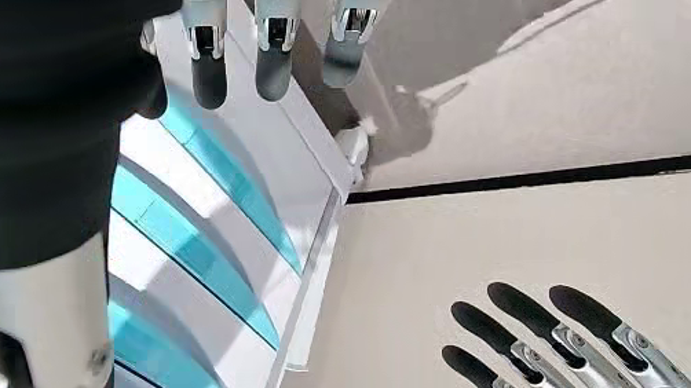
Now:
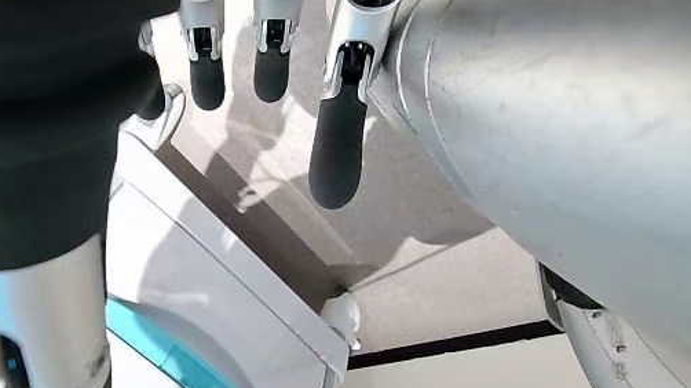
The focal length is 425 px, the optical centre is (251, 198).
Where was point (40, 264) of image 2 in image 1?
on the gripper
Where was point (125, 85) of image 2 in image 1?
on the gripper
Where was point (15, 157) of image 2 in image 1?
on the gripper
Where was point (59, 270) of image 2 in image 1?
on the gripper
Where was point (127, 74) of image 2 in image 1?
on the gripper
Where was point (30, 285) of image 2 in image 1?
on the gripper
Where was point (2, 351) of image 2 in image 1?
on the gripper
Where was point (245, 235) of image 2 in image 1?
hidden
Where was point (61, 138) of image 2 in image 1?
on the gripper
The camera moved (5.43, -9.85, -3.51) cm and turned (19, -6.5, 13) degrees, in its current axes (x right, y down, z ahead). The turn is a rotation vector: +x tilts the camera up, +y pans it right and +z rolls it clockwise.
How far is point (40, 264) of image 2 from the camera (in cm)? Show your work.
Same point in image 1: it moves with the camera, so can't triangulate
Estimated depth ≈ 5.8 cm
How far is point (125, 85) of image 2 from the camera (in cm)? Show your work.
Same point in image 1: it moves with the camera, so can't triangulate
Estimated depth ≈ 5.6 cm
